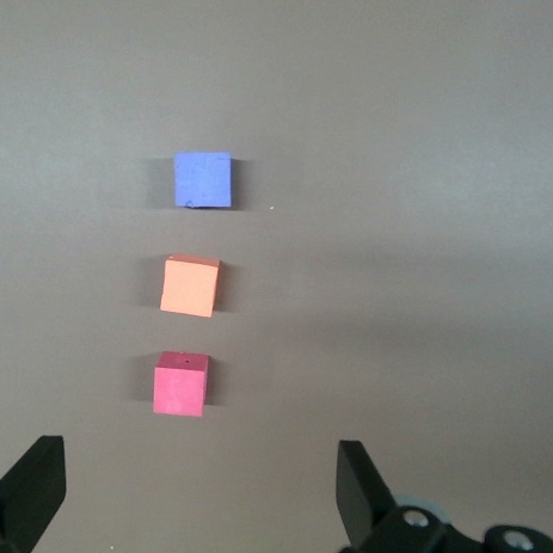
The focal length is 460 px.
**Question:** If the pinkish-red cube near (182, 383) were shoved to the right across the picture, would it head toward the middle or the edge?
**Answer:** the middle

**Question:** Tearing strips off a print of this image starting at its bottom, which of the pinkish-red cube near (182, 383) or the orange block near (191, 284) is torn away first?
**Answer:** the pinkish-red cube

